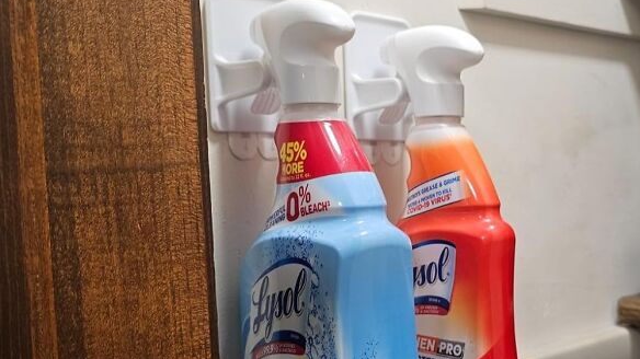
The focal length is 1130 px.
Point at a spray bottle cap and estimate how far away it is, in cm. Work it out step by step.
Position in the image: (305, 48)
Opposite edges: (296, 0), (313, 102)
Size in the image = √((313 - 296)² + (102 - 0)²) = 103 px
Real size ≈ 5.4 cm
Distance from the camera = focal length · real size / size in the image = 1130 · 5.4 / 103 = 59.2 cm
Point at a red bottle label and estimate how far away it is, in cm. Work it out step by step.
Position in the image: (317, 150)
Opposite edges: (277, 150), (364, 153)
Size in the image = √((364 - 277)² + (153 - 150)²) = 87 px
Real size ≈ 4.5 cm
Distance from the camera = focal length · real size / size in the image = 1130 · 4.5 / 87 = 58.4 cm
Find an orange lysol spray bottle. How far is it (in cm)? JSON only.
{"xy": [457, 262], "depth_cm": 65.3}
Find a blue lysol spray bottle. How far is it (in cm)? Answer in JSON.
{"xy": [328, 302], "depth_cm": 57.3}
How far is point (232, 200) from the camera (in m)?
0.643
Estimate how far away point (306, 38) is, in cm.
58.6
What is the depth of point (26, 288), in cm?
49.2
